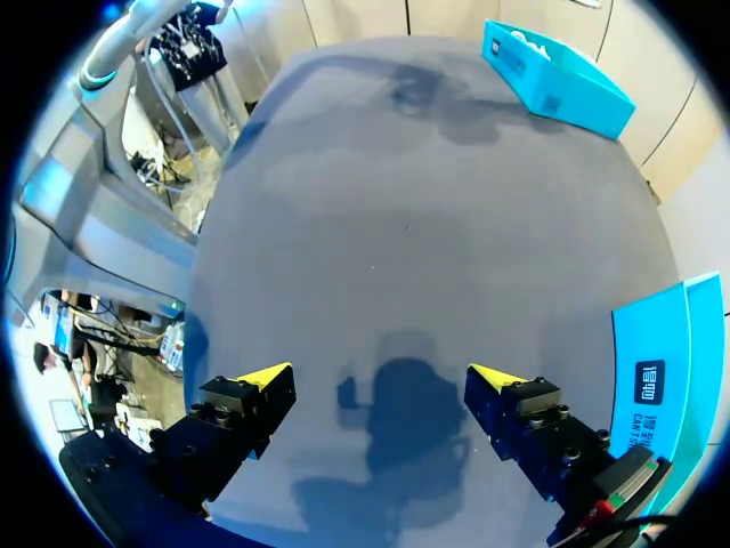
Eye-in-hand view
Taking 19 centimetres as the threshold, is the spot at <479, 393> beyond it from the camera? no
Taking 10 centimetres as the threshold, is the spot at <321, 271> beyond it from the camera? yes
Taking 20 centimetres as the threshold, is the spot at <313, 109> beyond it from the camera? yes
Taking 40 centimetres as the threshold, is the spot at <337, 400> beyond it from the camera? no
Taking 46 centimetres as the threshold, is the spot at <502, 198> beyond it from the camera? no
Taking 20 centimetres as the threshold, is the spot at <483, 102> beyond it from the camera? yes
